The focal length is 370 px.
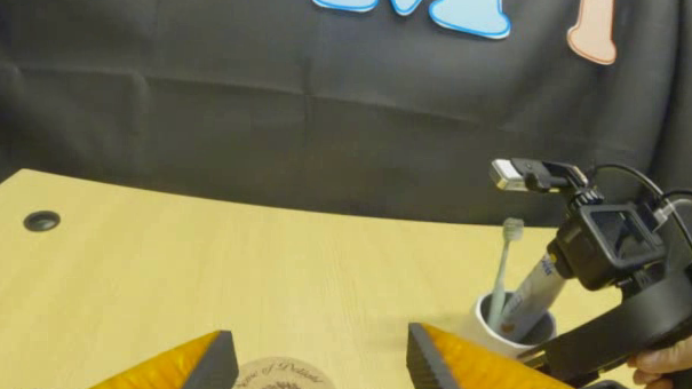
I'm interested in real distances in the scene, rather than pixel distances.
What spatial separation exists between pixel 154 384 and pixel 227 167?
2.122 ft

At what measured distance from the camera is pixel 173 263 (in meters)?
0.428

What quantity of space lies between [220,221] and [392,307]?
303 millimetres

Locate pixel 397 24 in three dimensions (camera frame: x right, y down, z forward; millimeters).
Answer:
(103, -363, 622)

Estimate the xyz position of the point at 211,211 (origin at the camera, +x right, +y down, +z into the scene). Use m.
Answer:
(-0.223, 0.034, 0.579)

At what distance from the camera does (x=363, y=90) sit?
66.8 centimetres

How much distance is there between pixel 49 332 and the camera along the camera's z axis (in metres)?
0.253

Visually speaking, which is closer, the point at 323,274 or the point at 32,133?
the point at 323,274

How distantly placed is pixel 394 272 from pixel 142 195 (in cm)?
44.5

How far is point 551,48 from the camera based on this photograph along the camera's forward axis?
653 millimetres

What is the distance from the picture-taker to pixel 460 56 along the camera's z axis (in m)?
0.654

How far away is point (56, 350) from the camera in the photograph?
0.238 m

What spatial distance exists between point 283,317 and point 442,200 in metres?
0.501

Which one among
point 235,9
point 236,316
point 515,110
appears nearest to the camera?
point 236,316

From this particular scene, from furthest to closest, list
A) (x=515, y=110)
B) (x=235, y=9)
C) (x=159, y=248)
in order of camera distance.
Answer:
(x=515, y=110) > (x=235, y=9) > (x=159, y=248)

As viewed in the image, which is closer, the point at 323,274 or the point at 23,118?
the point at 323,274

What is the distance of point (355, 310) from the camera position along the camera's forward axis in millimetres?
425

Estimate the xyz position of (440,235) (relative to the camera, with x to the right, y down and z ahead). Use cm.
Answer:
(17.8, 8.8, 66.8)

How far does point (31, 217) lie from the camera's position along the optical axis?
40.4 centimetres

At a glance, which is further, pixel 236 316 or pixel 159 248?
pixel 159 248

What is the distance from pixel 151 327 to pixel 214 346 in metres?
0.258

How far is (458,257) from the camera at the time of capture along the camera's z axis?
0.594 m

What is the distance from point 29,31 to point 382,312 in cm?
94.2
